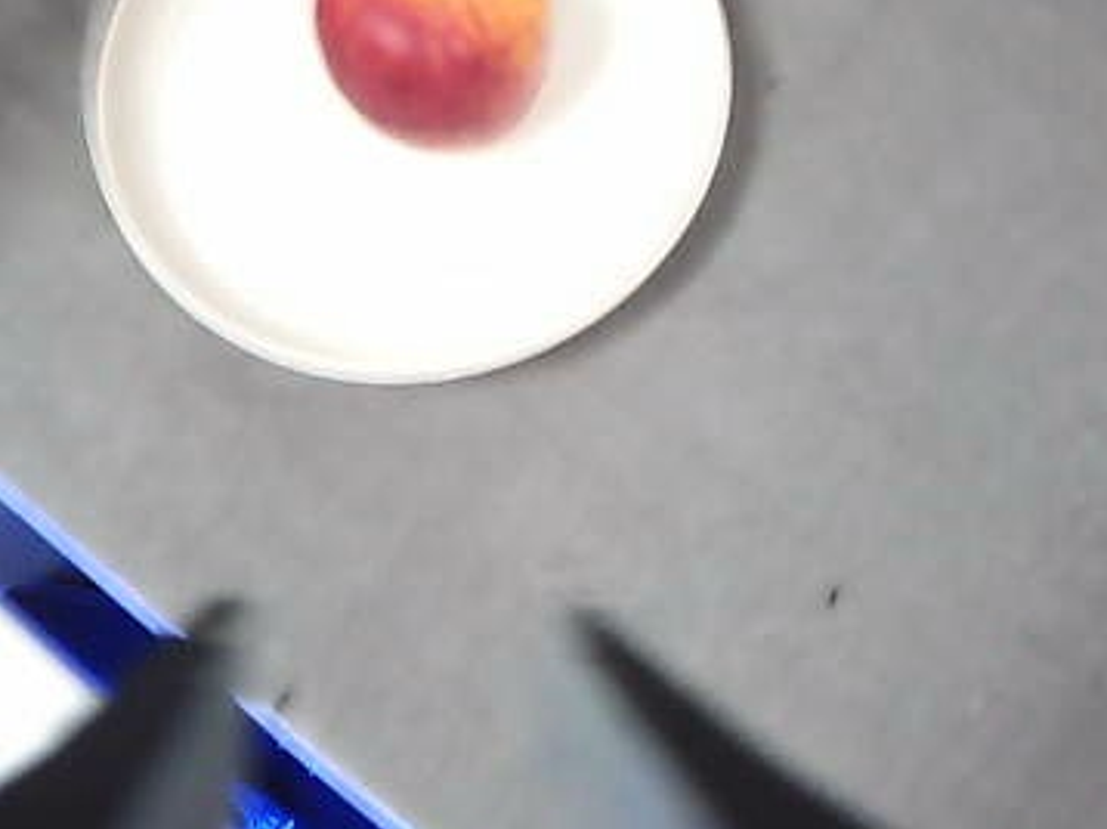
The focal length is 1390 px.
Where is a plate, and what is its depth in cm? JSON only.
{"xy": [363, 255], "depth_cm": 44.4}
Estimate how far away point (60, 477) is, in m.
0.44
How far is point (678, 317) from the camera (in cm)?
43.5
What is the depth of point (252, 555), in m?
0.43
